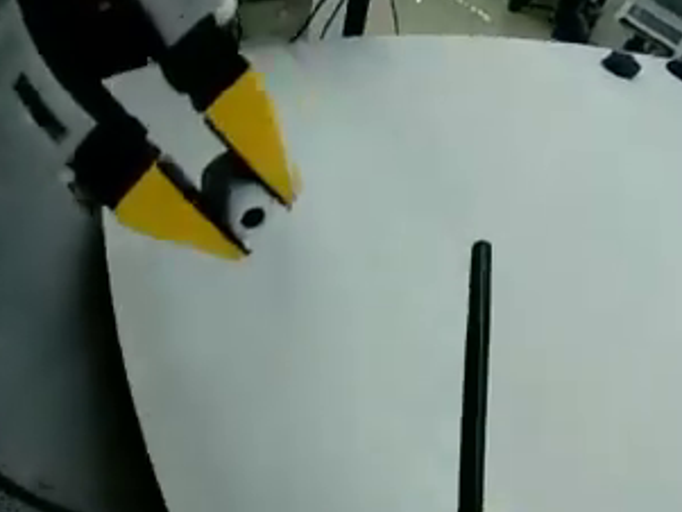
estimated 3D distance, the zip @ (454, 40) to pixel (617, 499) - no zip in view
farther-by the white desk @ (655, 352) vs pixel (304, 454) - 5.5cm
camera range to pixel (302, 384) - 25.9cm
